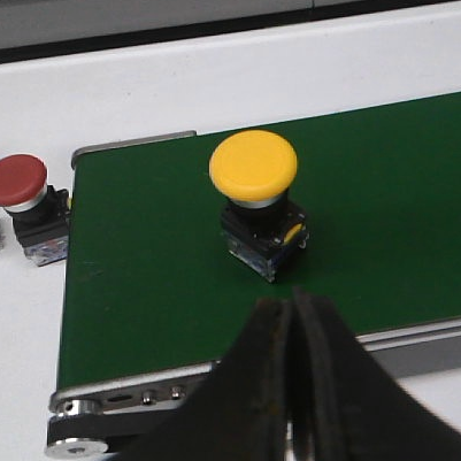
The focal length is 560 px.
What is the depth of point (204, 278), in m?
0.297
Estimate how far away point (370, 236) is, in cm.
30.6
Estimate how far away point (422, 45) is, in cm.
49.4
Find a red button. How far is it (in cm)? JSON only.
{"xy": [15, 179], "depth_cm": 33.6}
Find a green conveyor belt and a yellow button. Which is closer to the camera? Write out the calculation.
Green conveyor belt: at (454, 205), depth ≈ 31.4 cm
Yellow button: at (253, 167), depth ≈ 23.6 cm
Comparison: 23.6 < 31.4
Closer: yellow button
